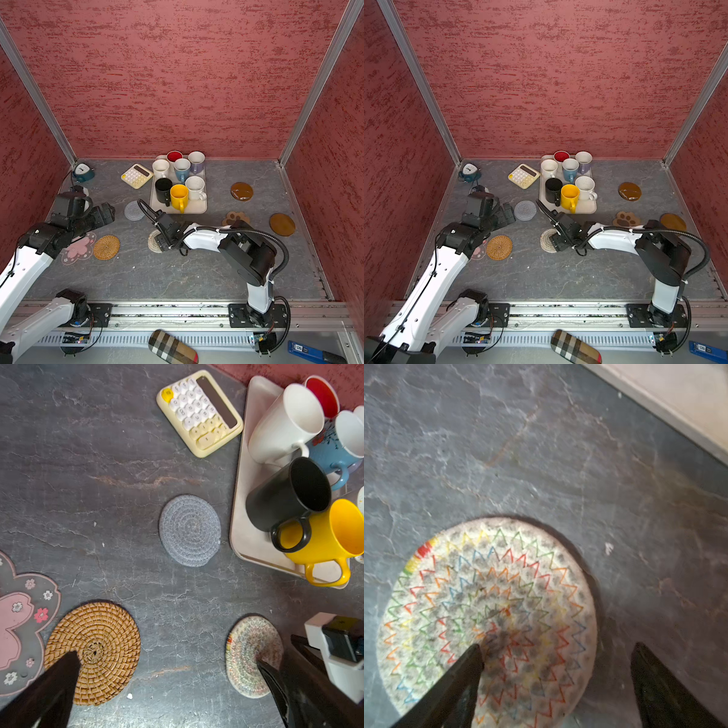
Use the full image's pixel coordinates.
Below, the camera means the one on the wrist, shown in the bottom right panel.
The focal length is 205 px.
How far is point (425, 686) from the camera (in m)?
0.097
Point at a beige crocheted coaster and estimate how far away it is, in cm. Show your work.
Position in the image: (487, 604)
Edge pixels: (381, 621), (597, 621)
Apparent size = 597 - 381 = 216 px
True size ≈ 10.4 cm
Distance from the camera = focal length * true size / apparent size = 205 * 10.4 / 216 = 9.9 cm
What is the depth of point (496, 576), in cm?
10.1
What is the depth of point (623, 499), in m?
0.110
